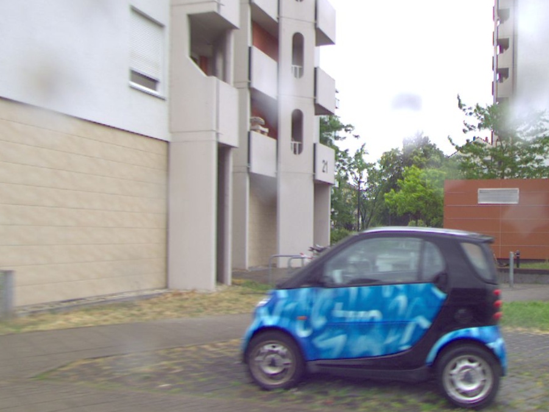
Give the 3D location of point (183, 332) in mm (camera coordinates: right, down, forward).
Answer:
(-1209, 1632, 8155)

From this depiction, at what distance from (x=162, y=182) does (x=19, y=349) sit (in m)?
6.55

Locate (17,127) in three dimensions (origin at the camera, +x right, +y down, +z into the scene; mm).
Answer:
(-3901, -1135, 9721)

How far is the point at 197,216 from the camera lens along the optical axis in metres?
13.1

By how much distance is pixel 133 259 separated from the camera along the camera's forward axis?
12266 millimetres

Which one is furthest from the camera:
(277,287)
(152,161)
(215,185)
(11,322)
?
(215,185)

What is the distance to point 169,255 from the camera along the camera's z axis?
1333cm

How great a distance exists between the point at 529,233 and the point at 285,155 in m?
11.5

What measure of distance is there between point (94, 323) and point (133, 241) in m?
3.56

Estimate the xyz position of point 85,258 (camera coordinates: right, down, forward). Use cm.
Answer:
(-332, 90, 1101)

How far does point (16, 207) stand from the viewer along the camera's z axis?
9664 millimetres

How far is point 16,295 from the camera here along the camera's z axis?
9.62m

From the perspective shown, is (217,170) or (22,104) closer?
(22,104)

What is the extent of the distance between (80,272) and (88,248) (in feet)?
1.49

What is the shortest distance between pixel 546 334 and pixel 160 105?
28.8ft

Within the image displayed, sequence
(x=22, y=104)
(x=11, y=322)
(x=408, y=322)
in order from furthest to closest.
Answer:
(x=22, y=104) → (x=11, y=322) → (x=408, y=322)

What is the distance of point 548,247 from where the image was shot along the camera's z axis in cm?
2479

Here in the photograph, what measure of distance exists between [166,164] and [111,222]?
2.18 metres

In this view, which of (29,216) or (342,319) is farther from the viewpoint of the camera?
(29,216)

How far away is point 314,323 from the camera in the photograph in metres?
5.60

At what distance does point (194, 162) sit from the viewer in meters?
13.1

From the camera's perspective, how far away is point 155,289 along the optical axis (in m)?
12.7

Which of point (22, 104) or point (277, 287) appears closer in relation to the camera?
point (277, 287)
